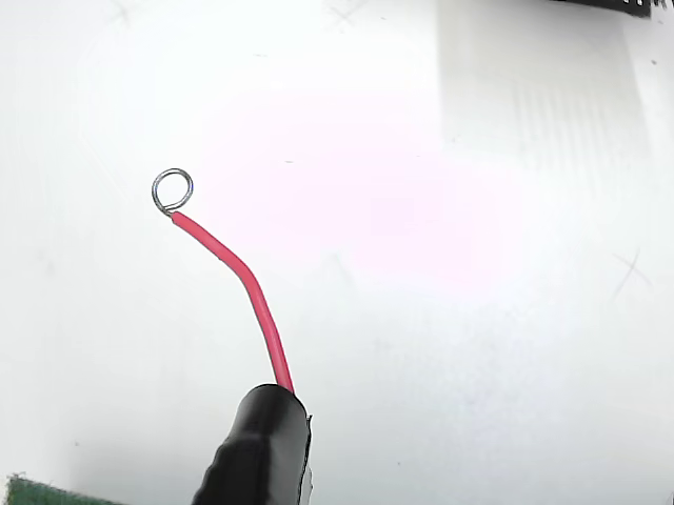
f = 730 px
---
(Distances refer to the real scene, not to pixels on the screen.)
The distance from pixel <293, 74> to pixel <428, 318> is 12 cm.
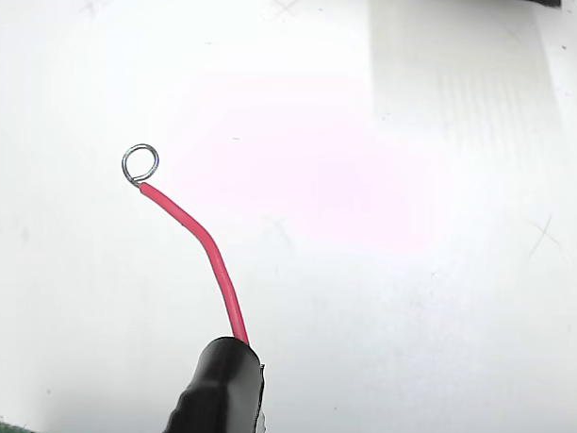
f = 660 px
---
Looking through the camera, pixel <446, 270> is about 25 cm away.
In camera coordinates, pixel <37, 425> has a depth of 22 cm.
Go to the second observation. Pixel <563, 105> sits 29 cm from the camera.
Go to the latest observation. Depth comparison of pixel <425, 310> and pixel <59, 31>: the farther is pixel <59, 31>.
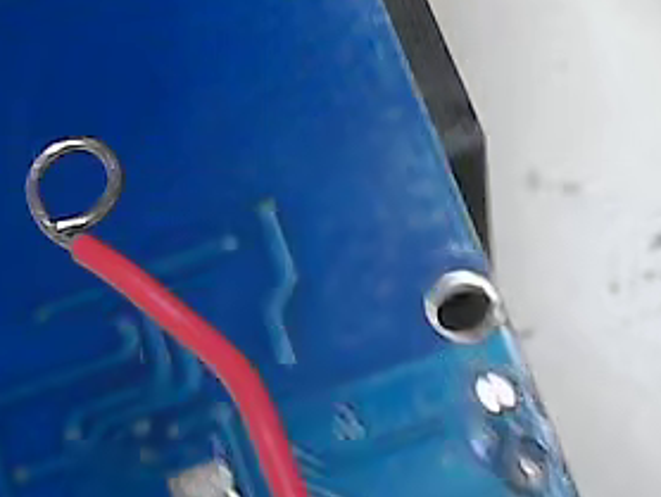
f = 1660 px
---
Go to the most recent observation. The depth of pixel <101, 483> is 18 cm.
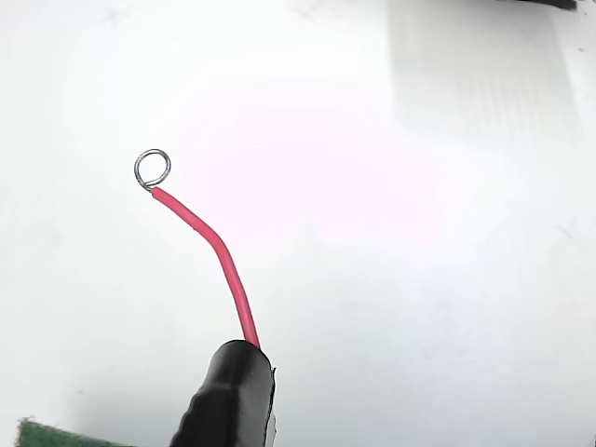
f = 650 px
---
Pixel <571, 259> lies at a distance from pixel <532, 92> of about 9 cm.
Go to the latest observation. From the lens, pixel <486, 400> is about 23 cm away.
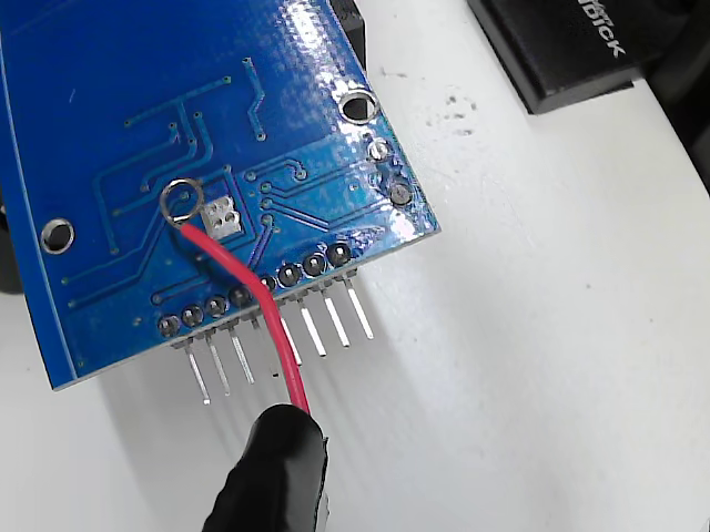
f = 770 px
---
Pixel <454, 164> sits 24 cm from the camera.
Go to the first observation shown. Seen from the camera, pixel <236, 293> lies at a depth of 25 cm.
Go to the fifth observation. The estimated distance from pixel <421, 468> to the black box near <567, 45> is 14 cm.
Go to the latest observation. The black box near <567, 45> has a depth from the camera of 24 cm.
